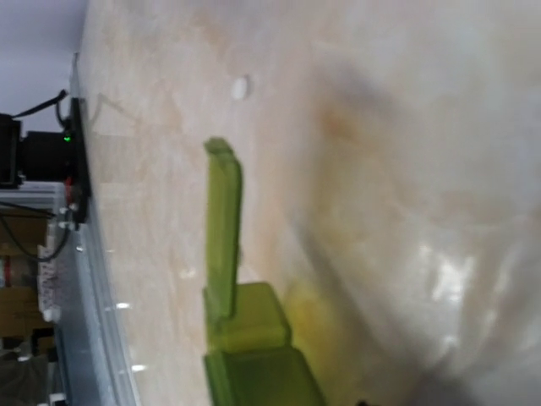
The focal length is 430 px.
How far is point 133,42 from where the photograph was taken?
30.1cm

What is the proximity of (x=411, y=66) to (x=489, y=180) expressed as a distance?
32mm

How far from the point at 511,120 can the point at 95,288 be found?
0.411 m

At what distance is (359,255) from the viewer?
10.5 centimetres

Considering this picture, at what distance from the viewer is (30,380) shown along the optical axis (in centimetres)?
231.1

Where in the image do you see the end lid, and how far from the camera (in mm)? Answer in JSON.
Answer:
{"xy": [225, 225], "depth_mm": 91}

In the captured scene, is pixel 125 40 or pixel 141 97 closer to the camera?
pixel 141 97

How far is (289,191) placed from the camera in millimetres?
131

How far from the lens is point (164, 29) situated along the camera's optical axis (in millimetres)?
239

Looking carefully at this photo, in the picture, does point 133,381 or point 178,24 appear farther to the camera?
point 133,381

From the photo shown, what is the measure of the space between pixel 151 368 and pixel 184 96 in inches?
6.55

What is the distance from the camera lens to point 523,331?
68 millimetres

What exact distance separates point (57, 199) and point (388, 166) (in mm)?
750

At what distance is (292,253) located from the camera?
13.0 centimetres

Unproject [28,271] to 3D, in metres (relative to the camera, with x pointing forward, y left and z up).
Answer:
(0.888, 0.534, -0.151)

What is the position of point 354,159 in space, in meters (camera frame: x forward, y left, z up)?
(0.107, -0.022, 0.011)

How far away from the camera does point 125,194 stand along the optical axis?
306 millimetres
